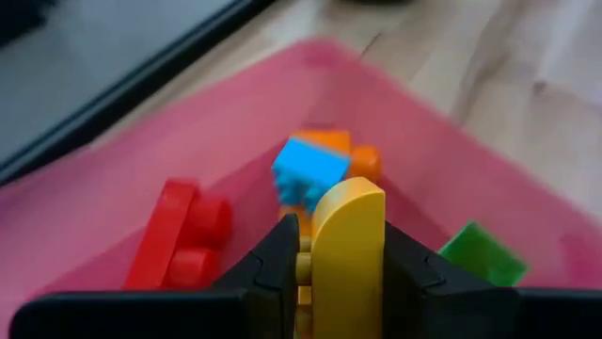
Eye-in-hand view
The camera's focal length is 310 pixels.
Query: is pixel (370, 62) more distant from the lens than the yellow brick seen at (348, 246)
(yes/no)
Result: Yes
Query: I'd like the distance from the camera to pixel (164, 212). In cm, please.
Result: Roughly 16.8 cm
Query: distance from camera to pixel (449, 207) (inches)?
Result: Roughly 7.7 in
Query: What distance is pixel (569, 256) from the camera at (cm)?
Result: Roughly 17.5 cm
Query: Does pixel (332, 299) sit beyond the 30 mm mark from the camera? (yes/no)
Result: Yes
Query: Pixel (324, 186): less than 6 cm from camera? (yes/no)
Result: No
